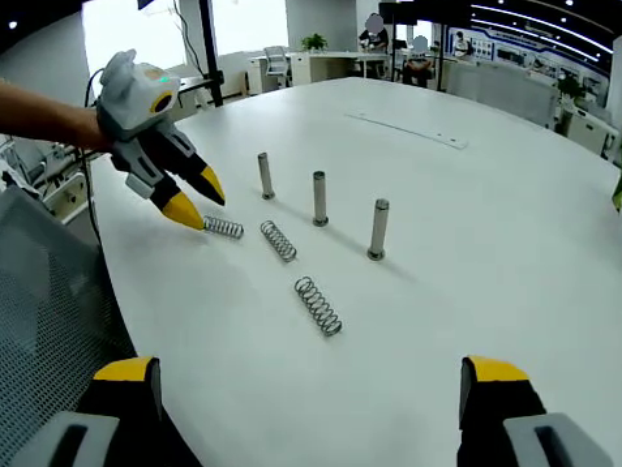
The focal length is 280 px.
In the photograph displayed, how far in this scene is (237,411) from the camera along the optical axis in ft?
0.481

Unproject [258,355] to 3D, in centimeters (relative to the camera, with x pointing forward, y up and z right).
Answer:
(18.0, -8.7, -3.7)

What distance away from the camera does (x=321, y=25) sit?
14.686 ft

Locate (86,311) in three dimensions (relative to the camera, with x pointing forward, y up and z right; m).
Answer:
(0.202, -0.079, -0.228)

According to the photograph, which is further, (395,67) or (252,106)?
(395,67)

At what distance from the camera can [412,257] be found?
24.6 cm

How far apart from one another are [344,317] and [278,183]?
8.80 inches

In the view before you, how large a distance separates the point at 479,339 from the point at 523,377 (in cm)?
11.9

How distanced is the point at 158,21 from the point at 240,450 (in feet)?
15.968

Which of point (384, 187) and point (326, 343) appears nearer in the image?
point (326, 343)

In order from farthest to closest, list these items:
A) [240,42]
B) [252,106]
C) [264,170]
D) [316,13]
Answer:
[316,13] → [240,42] → [252,106] → [264,170]

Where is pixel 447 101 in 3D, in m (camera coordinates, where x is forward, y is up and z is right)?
(0.802, 0.466, 0.480)

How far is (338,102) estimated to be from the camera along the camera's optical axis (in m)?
0.727

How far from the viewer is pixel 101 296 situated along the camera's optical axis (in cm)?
22.7

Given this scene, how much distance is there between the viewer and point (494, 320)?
18.2cm

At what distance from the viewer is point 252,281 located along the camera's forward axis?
236mm

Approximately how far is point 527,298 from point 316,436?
21.5cm

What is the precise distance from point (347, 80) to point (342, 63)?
3.126 metres

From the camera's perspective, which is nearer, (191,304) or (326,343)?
(326,343)

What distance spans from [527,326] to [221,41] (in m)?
5.166

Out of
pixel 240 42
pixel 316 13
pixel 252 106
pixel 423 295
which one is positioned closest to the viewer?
pixel 423 295

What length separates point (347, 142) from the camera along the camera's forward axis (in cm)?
47.1

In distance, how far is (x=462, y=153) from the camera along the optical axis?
1.432 feet
